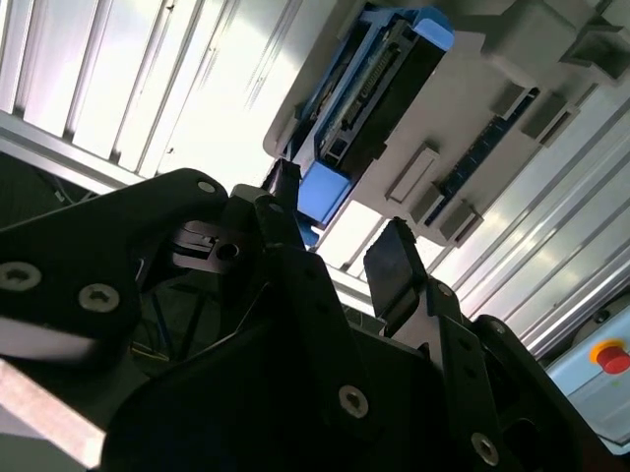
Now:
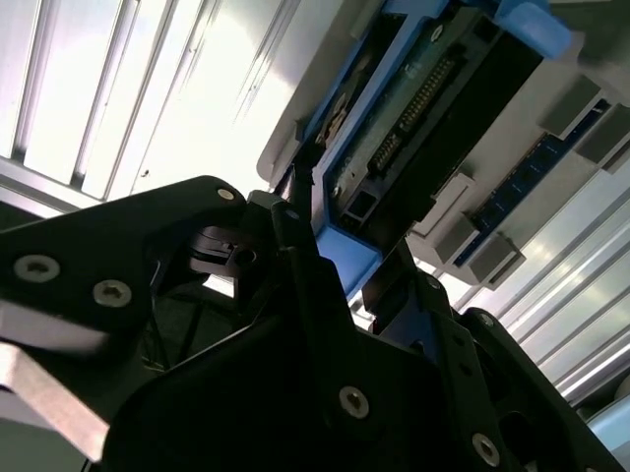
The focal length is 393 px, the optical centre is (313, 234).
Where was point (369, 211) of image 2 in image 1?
[343, 152]
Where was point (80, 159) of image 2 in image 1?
[117, 139]
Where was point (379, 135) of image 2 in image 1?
[350, 103]
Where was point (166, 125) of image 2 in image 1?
[190, 110]
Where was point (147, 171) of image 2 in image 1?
[172, 149]
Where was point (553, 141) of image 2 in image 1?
[500, 121]
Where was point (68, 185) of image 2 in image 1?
[107, 160]
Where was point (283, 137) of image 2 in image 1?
[283, 120]
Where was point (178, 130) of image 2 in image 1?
[199, 114]
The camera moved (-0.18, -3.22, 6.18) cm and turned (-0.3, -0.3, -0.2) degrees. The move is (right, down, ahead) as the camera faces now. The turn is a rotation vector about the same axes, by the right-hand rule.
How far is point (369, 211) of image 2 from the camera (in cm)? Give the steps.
Same point in image 1: (343, 152)
Lens distortion: small
Corrected for the turn = (343, 152) rotated by (0.3, 0.3, 0.2) degrees = (345, 150)
Disparity in y = 150 − 211 = -61 px
Pixels from centre = 150 − 234 = -84 px
Depth = (focal length × move down − pixels from centre × move ahead) ÷ disparity = (393 × (-3.22) − (-84) × 6.18) ÷ (-61) = (-1265.46 − (-519.12)) ÷ (-61) = -746.34 ÷ (-61) = 12.2 cm
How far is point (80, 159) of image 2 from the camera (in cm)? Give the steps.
Same point in image 1: (117, 139)
Lens distortion: small
Corrected for the turn = (117, 139) rotated by (0.3, 0.3, 0.2) degrees = (120, 136)
Disparity in x = 120 − 80 = 40 px
Pixels from centre = 120 − 313 = -193 px
Depth = (focal length × move right − pixels from centre × move ahead) ÷ disparity = (393 × (-0.18) − (-193) × 6.18) ÷ 40 = (-70.74 − (-1192.74)) ÷ 40 = 1122 ÷ 40 = 28.1 cm
